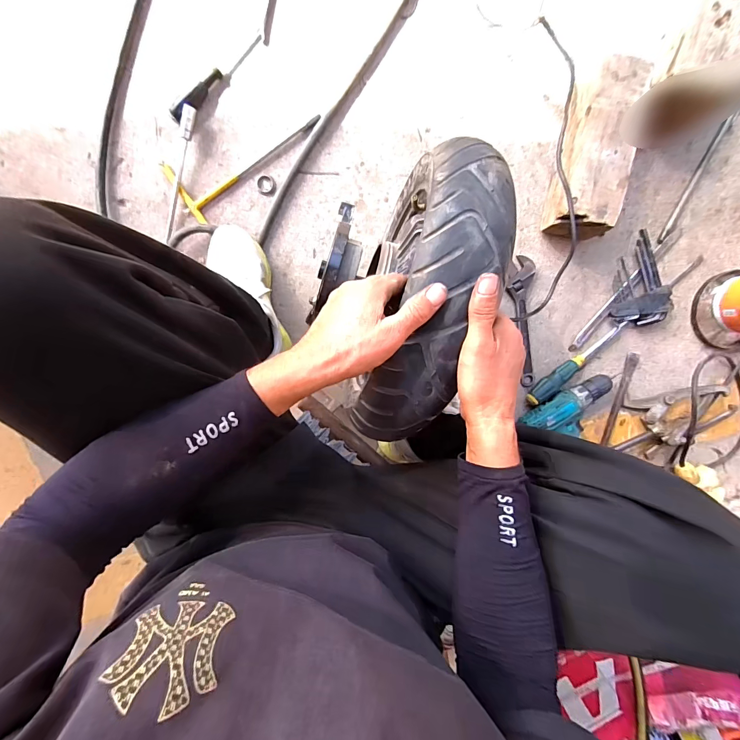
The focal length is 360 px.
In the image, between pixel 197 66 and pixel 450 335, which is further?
pixel 197 66

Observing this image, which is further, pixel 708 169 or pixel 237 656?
pixel 708 169

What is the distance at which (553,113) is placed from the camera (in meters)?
0.64

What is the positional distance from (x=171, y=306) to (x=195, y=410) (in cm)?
8.5

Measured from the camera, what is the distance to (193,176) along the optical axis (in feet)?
2.14

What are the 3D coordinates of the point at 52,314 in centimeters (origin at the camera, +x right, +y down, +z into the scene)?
(-21.2, -3.7, 24.1)

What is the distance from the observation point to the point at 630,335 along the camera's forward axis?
69.5 cm

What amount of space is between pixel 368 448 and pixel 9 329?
0.45m

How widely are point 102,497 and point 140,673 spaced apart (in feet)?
0.42

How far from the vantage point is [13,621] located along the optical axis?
0.594ft

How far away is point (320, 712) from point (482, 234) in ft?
1.10

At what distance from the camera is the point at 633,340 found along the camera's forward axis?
0.70 m

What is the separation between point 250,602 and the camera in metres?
0.23

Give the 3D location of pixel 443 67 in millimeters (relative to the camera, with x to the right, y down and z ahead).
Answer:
(129, -527, 630)

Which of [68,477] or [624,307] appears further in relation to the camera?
[624,307]

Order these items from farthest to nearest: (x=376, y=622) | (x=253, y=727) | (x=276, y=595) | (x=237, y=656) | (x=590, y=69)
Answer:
(x=590, y=69) > (x=376, y=622) > (x=276, y=595) > (x=237, y=656) > (x=253, y=727)

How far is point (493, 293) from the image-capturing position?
0.30 meters

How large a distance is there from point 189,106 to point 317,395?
54.7cm

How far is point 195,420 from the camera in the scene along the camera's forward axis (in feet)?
0.90

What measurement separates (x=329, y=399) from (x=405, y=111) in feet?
1.76

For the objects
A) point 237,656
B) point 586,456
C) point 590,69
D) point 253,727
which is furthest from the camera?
point 590,69

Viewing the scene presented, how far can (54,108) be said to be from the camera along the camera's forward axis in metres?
0.81

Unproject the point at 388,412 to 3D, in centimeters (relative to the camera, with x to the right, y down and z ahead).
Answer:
(1.9, 4.4, 37.5)
